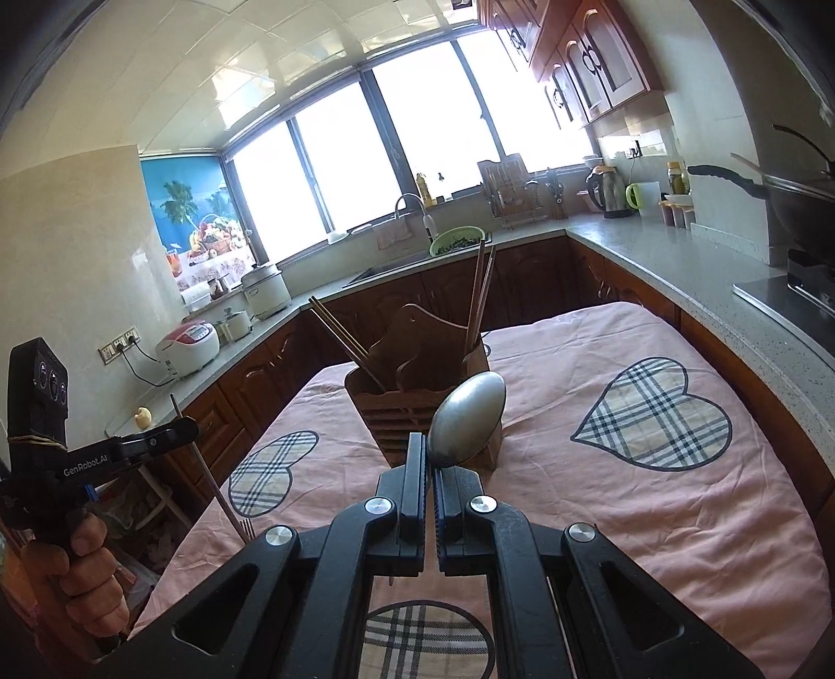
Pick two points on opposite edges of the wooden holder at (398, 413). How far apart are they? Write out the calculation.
Real size ≈ 14.7 cm
Edges: (366, 425), (457, 325)
Size in the image = √((457 - 366)² + (425 - 325)²) = 135 px
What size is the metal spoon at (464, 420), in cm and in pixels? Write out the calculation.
Real size ≈ 3.8 cm
Edges: (437, 466), (494, 372)
Size in the image = √((494 - 437)² + (466 - 372)²) = 110 px
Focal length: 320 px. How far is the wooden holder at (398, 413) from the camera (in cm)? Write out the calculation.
Distance = focal length × real size / size in the image = 320 × 14.7 / 135 = 34.8 cm
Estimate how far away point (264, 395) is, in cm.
122.8
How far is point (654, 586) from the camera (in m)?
0.042
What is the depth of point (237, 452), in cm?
102.3
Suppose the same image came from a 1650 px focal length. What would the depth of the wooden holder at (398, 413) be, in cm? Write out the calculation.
Distance = focal length × real size / size in the image = 1650 × 14.7 / 135 = 179.7 cm
